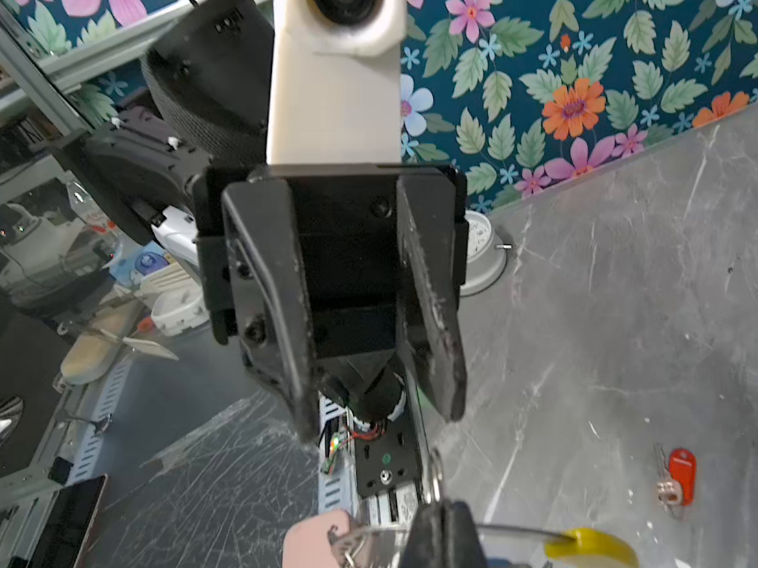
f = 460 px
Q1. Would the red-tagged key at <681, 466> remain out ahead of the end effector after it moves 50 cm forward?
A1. No

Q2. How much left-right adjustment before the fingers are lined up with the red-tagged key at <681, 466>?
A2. 8.6 in to the right

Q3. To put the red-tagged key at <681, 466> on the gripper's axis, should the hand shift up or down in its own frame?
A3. Down

